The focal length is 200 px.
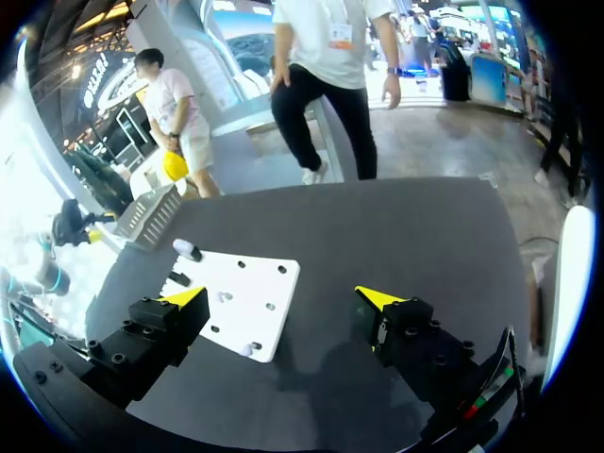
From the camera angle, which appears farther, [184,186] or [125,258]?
[184,186]

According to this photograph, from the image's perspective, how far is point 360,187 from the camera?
361mm

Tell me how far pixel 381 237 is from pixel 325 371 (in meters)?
0.205

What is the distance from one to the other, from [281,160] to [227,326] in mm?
1842

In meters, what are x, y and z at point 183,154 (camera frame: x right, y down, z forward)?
(-0.742, -0.465, 1.199)

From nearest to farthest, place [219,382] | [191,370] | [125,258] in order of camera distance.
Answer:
1. [219,382]
2. [191,370]
3. [125,258]

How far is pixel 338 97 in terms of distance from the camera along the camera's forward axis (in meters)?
0.834

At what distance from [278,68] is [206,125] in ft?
2.426

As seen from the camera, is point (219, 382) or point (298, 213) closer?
point (219, 382)

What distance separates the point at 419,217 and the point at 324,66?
781 millimetres

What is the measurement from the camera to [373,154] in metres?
1.089

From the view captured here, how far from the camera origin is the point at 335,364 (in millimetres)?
188

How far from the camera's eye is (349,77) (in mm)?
702

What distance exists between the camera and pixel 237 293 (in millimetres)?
302

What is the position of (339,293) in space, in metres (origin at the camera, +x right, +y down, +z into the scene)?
(0.066, 0.098, 0.250)

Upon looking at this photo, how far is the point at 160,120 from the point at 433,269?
1.578 m

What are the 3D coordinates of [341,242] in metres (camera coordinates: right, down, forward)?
(0.079, 0.033, 0.302)

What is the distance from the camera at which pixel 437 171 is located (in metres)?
1.146

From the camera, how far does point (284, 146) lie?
215.2 centimetres

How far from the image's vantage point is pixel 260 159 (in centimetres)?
212.9

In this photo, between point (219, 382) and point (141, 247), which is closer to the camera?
point (219, 382)

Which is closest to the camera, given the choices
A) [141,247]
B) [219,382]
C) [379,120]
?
[219,382]
